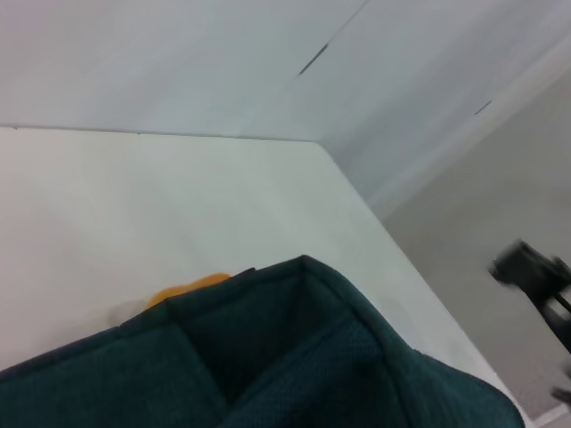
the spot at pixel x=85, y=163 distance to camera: 49 centimetres
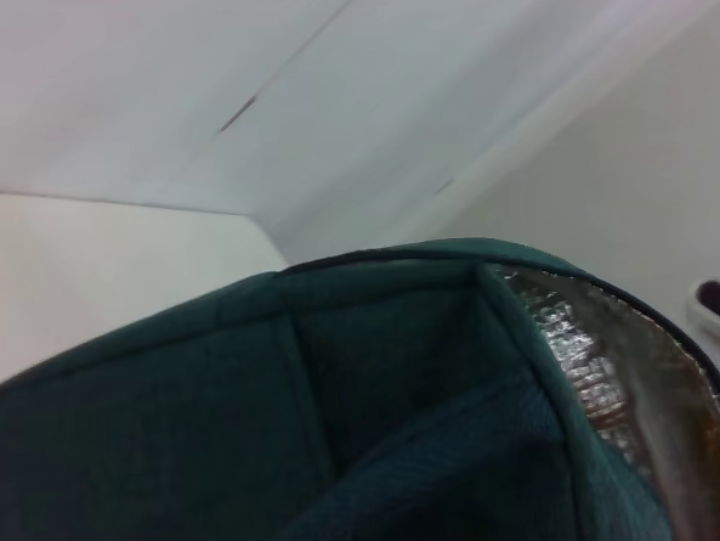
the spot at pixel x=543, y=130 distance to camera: 149 centimetres
